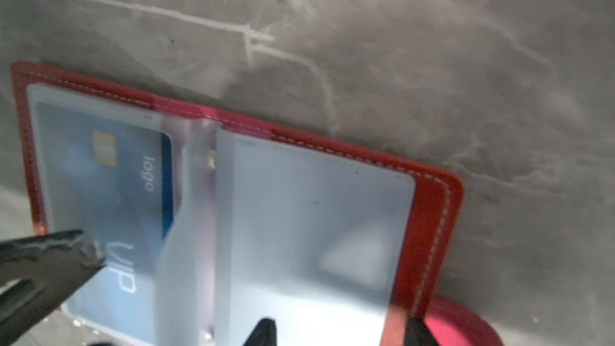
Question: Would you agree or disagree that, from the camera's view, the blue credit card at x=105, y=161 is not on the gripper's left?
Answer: disagree

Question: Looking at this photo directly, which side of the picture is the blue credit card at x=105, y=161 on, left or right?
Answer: left

